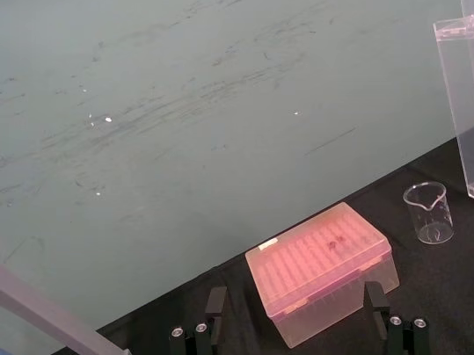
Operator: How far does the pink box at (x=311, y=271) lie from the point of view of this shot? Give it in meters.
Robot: 0.293 meters.
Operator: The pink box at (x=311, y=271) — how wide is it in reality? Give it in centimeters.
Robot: 11.3 centimeters.
